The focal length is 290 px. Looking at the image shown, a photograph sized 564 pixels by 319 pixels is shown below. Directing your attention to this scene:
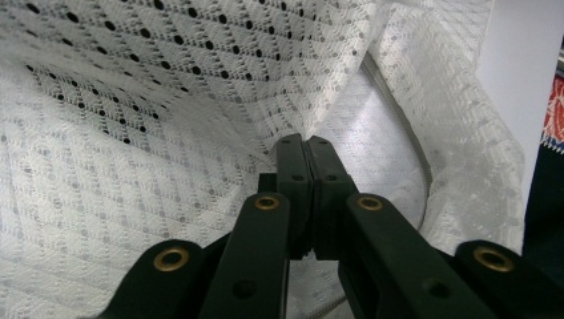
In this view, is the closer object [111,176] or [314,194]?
[314,194]

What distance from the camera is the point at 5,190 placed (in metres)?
0.097

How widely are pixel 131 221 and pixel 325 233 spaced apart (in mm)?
68

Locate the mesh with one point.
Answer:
[133,133]

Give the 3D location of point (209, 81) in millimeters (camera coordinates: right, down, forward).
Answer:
(-28, -30, 113)

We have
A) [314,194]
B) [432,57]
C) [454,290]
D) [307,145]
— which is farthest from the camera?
[432,57]

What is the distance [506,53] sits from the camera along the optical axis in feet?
0.458

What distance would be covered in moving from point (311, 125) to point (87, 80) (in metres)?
0.088

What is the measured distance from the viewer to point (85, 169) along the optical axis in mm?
104

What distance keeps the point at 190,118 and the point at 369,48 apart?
0.083 m

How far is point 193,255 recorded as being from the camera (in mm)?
59

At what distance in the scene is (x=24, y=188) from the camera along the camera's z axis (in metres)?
0.099

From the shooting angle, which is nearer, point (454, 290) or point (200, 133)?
point (454, 290)

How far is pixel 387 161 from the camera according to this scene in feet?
0.384

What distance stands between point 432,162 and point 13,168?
0.158 meters

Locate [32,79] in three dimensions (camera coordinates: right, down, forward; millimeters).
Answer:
(-94, -31, 108)

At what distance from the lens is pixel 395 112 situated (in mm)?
124

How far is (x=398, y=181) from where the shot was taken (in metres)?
0.115
